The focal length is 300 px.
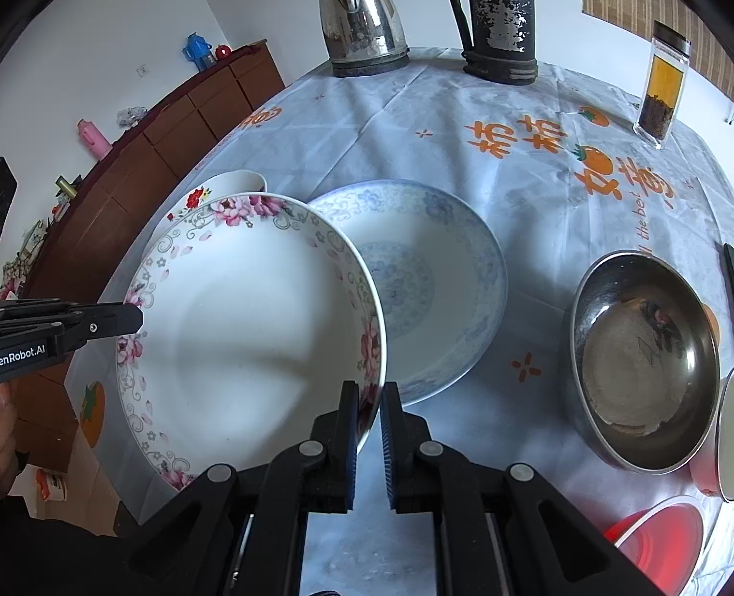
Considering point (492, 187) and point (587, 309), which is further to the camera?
point (492, 187)

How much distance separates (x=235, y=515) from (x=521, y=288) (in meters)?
0.213

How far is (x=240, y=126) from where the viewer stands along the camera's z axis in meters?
0.454

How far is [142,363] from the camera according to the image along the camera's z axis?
153mm

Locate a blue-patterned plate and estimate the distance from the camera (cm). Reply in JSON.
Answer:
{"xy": [430, 290], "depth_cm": 20.6}

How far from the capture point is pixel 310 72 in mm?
544

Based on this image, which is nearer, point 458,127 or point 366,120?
point 458,127

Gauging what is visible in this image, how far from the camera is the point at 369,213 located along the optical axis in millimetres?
240

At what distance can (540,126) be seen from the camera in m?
0.288

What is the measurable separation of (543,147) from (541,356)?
24.9 centimetres

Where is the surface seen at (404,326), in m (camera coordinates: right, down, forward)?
(0.026, 0.019, 0.198)

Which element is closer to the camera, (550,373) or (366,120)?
(550,373)

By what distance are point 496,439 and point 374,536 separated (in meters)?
0.097

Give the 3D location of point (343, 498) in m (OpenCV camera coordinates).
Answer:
(-0.006, 0.050, 0.062)

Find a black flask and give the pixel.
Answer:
(502, 29)

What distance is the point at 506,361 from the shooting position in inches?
6.89

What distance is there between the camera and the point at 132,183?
51.03 inches

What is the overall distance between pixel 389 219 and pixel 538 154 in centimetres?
20.0

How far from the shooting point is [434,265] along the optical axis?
0.700ft

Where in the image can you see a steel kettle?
[362,24]

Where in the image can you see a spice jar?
(661, 87)

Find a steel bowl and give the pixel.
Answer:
(642, 361)

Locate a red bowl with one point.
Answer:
(661, 541)
